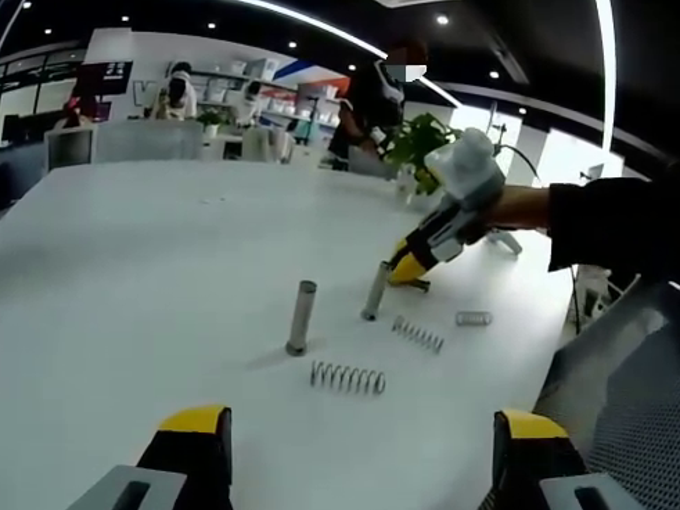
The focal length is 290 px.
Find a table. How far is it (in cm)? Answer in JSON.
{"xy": [182, 252], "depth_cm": 29.3}
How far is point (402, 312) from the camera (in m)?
0.317
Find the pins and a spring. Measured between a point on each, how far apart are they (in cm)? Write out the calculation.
Pins: at (301, 318), depth: about 19.9 cm
Spring: at (348, 377), depth: about 20.6 cm
Gap in the image plane: about 5.5 cm
Depth gap = 20.6 - 19.9 = 0.7 cm
Total distance = sqrt(gap in the image plane^2 + depth gap^2) = sqrt(5.5^2 + 0.7^2) = 5.5 cm
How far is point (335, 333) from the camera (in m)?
0.251
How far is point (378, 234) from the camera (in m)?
0.569
